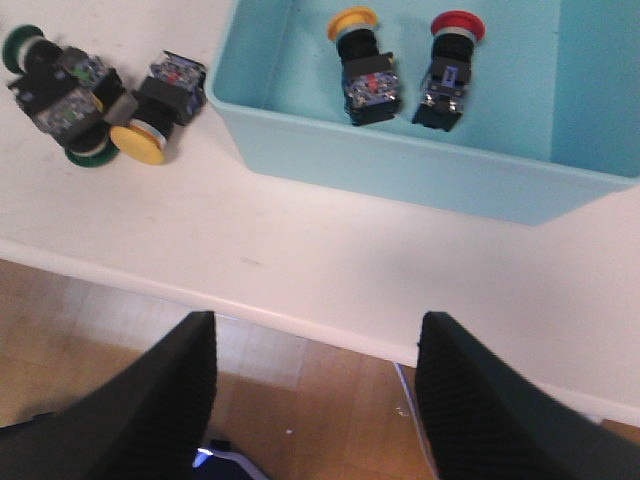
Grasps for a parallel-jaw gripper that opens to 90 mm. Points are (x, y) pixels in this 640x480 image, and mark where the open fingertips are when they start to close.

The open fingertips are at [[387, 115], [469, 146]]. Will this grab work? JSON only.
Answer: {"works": false, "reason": "blocked"}

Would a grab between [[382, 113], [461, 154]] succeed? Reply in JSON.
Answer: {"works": false, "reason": "slips"}

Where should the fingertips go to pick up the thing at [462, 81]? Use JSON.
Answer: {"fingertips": [[403, 95], [471, 114]]}

